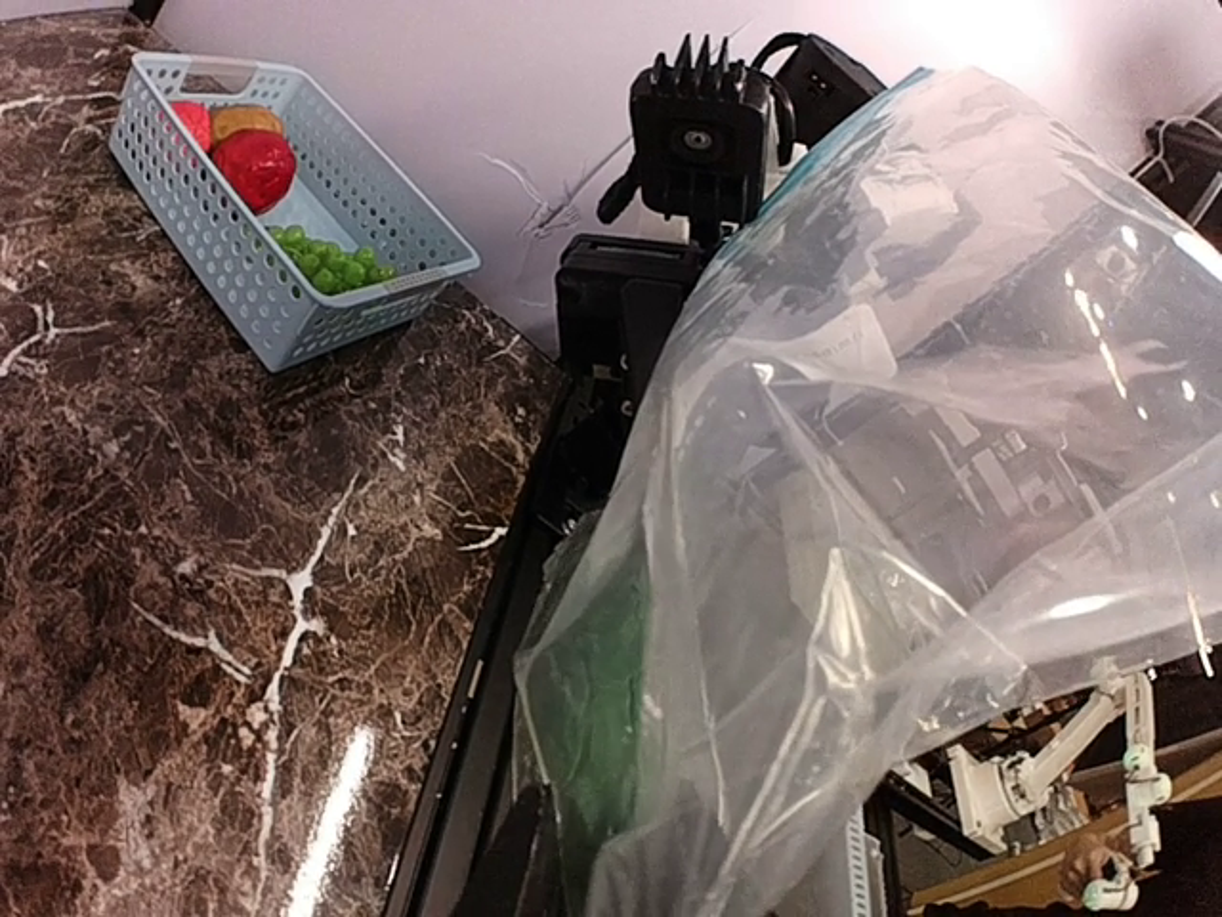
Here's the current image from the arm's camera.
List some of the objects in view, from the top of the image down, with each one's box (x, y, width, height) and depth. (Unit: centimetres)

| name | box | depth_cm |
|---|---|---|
| light blue plastic basket | [111, 53, 368, 320] | 54.6 |
| red apple | [212, 130, 84, 84] | 42.2 |
| green grape bunch | [269, 225, 128, 71] | 46.9 |

